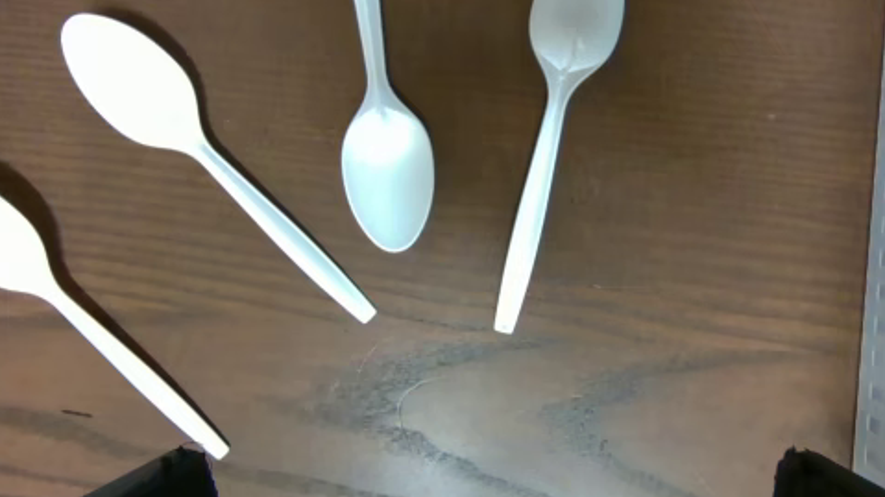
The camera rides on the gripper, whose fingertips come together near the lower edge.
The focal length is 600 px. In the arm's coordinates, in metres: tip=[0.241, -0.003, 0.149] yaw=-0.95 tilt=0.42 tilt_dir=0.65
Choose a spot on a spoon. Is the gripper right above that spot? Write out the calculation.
Spoon: at (132, 78)
Going straight down, the gripper lands at: (489, 337)
Gap right in the image ≈ -0.148 m
Gap up in the image ≈ 0.106 m
Image right, in the arm's axes = (cos(yaw), sin(yaw)) = (cos(-0.95), sin(-0.95)) = (0.582, -0.813)
Image up, in the arm's axes = (-sin(yaw), cos(yaw)) = (0.813, 0.582)
Move = gap right · image right + gap up · image up = -0.148 · (0.582, -0.813) + 0.106 · (0.813, 0.582) = (0.000, 0.182) m
New position = tip + move = (0.241, -0.003) + (0.000, 0.182) = (0.241, 0.179) m
Length of the move = √(0.000² + 0.182²) = 0.182 m
Lined up (within 0.02 m)? 0.182 ≥ 0.02, so no
